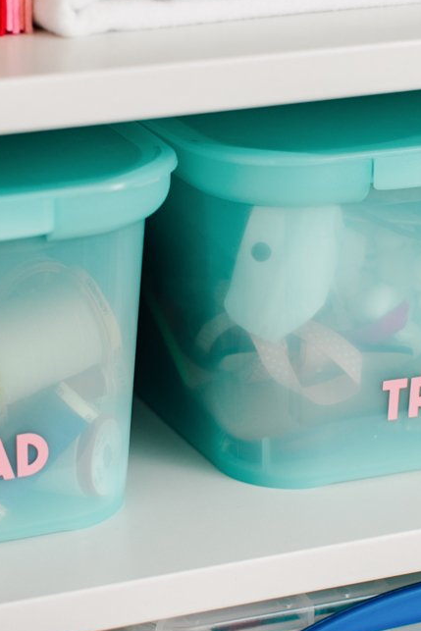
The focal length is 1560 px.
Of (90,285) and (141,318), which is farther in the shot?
(141,318)

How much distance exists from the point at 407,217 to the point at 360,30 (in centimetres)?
11

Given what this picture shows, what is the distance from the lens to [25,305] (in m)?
0.74

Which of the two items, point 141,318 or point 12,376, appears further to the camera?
point 141,318

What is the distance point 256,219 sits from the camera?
79 centimetres

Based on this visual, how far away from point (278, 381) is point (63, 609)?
171 mm

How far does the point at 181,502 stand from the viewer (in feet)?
2.69

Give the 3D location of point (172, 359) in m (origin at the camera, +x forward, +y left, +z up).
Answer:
(0.89, 0.02, -0.03)

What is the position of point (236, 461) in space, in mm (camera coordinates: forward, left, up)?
(843, -14, -79)

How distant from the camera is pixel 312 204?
0.78m

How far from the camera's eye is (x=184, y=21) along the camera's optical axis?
2.45 feet

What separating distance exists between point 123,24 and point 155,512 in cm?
25

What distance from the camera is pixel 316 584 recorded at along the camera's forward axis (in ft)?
2.57

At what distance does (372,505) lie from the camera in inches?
32.3

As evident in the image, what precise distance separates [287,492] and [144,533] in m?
0.09

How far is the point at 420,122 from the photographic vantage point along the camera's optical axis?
2.73ft

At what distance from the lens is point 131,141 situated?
0.79m

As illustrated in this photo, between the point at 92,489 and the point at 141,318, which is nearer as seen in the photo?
the point at 92,489

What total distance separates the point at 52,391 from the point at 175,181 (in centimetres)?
14

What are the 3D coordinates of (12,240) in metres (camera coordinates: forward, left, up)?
(0.73, 0.09, 0.04)

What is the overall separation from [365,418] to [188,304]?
0.11m
